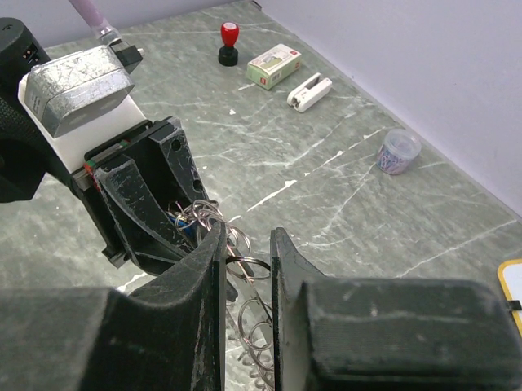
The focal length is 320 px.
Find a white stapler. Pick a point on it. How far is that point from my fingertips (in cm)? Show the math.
Where the fingertips would meet: pixel (260, 229), depth ≈ 14.9 cm
White stapler: pixel (316, 87), depth ≈ 61.3 cm
Forward = object depth - fingertip depth = 61.3 - 14.9 = 46.4 cm
Right of the fingertips ≈ 9.7 cm
Down from the fingertips ≈ -21.9 cm
Straight-line distance = √(forward² + right² + down²) = √(46.4² + 9.7² + (-21.9)²) = 52.2 cm
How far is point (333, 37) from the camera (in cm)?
69.7
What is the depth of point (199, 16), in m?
0.743
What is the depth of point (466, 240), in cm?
50.4
